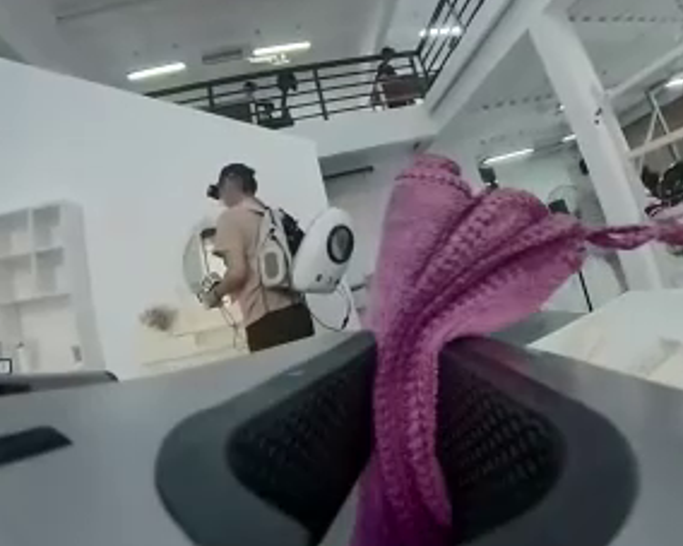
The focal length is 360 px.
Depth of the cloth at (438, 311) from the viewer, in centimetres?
9.9
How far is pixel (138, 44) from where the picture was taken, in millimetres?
5773
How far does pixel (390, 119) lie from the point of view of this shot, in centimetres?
444.0
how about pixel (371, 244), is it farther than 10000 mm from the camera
nope
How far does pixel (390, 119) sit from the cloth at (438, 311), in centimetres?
482.0
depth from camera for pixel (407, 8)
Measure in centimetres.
551.7
